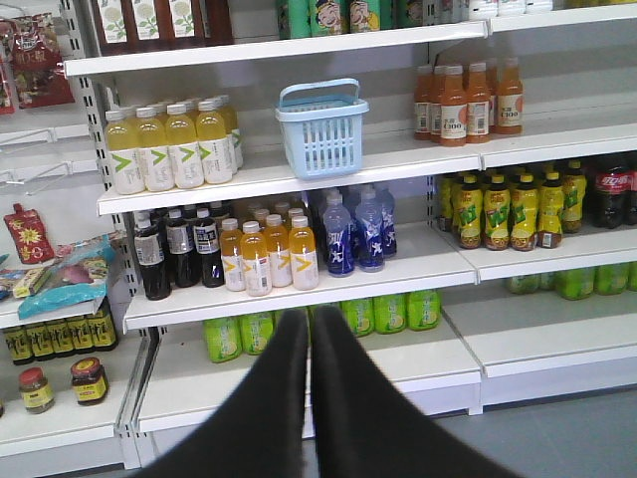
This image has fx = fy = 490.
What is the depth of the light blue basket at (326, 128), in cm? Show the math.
Actual size ~ 18.2 cm
Endpoints: (281, 135), (362, 124)
Size in the image = sqrt((362 - 281)**2 + (135 - 124)**2) = 82 px
Distance from the camera = focal length * actual size / size in the image = 490 * 18.2 / 82 = 108.8 cm
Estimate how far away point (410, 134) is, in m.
1.425
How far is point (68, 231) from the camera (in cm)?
145.1
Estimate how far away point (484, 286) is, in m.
1.678
